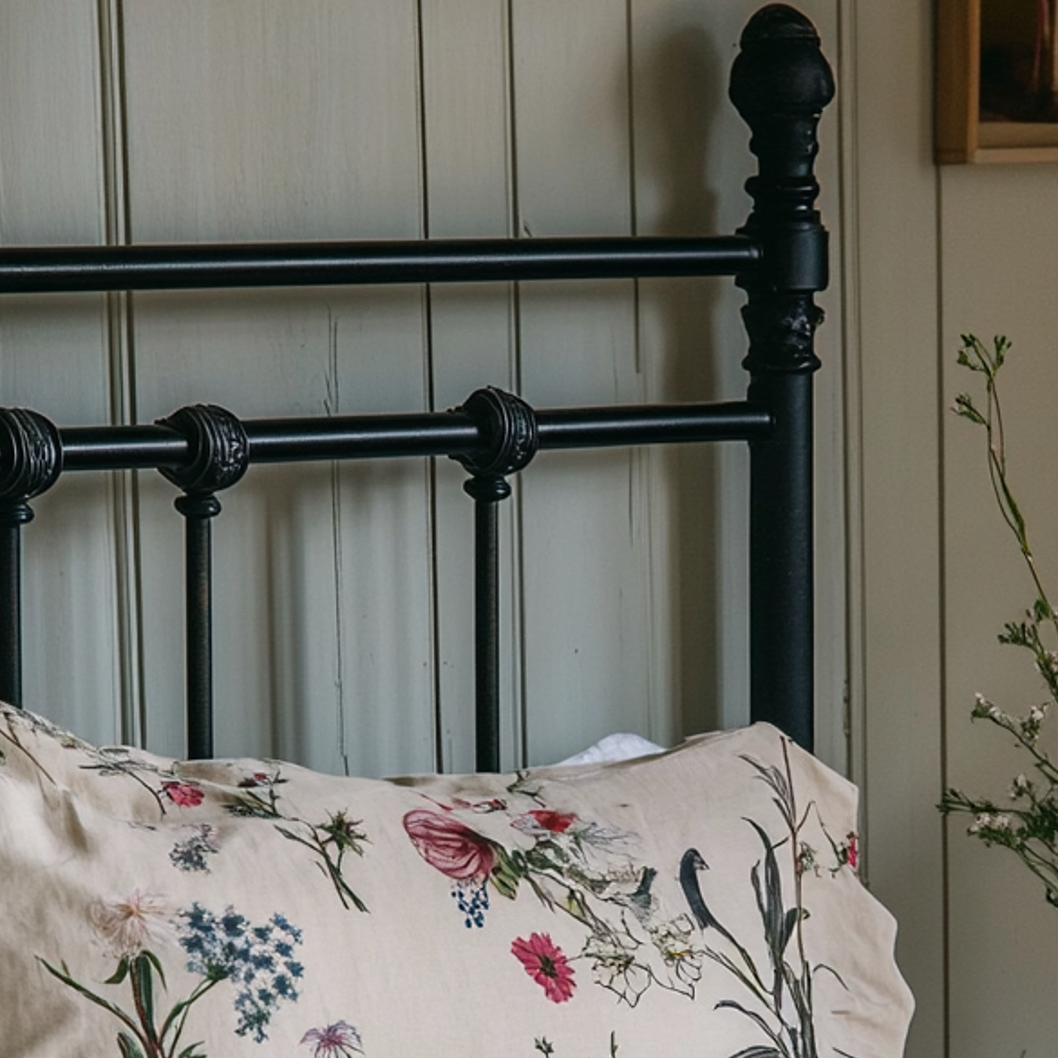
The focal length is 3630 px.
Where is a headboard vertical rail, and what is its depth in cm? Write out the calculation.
Location: (784, 357)
Edges: (784, 6), (791, 736)
Apparent size = sqrt((791 - 784)^2 + (736 - 6)^2) = 730 px
Real size ≈ 46.1 cm
Depth = focal length * real size / apparent size = 3630 * 46.1 / 730 = 229.2 cm
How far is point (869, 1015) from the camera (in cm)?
211.3
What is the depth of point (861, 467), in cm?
242.8
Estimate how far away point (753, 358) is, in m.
2.30
